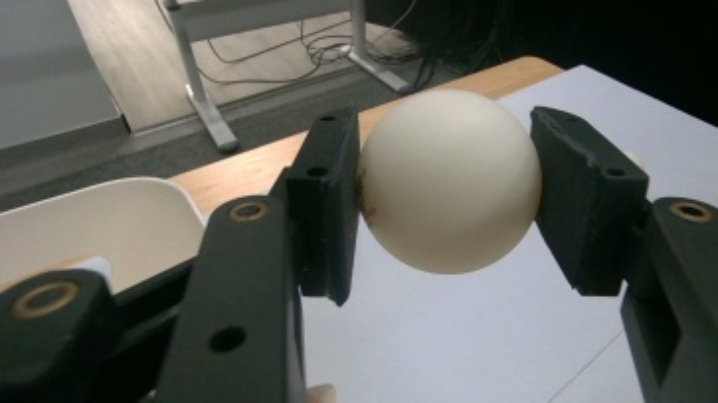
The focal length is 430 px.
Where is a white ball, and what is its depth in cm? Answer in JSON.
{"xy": [449, 178], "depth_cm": 9.8}
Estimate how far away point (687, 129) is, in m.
0.56
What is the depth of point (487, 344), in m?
0.31
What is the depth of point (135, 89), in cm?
190.0
